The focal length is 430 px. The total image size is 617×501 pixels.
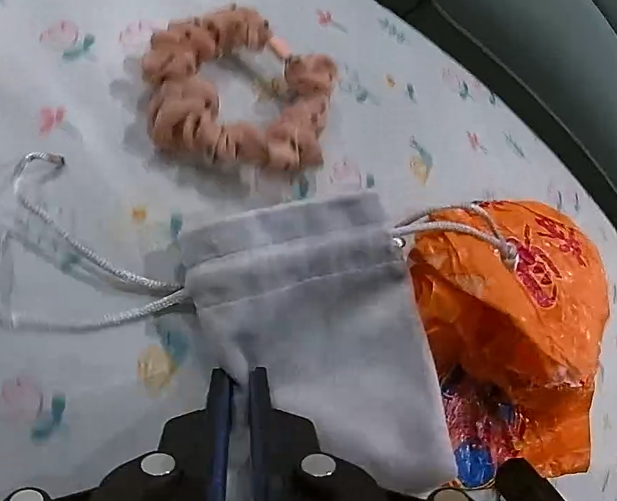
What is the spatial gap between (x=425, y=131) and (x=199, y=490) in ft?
0.599

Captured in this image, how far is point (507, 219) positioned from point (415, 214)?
0.130ft

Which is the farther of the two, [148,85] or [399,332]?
[148,85]

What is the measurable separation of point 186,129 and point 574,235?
6.92 inches

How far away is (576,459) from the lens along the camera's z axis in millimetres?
165

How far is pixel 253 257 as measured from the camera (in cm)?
11.8

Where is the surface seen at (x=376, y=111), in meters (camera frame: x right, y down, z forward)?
(0.032, -0.063, 0.187)

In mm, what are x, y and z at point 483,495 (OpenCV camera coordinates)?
(85, 109, 163)

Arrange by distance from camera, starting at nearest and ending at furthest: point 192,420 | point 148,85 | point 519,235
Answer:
point 192,420 → point 148,85 → point 519,235

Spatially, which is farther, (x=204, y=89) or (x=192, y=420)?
(x=204, y=89)

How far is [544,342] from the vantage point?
135 millimetres

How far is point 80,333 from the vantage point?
0.109m

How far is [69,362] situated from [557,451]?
21.2 centimetres

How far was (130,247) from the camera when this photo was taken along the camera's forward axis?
12.2cm

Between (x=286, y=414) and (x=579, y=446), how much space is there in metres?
0.167

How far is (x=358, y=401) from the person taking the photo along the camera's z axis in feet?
0.362

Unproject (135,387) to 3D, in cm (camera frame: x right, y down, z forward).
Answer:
(-4.9, 4.0, 11.2)

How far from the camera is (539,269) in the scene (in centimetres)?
15.2

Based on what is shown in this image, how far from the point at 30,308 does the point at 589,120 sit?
0.768 m

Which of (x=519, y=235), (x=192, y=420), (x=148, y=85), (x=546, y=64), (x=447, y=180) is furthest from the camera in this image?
(x=546, y=64)

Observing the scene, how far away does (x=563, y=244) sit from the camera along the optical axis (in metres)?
0.168

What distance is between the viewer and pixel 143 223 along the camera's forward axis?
126 millimetres

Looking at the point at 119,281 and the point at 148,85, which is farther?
the point at 148,85
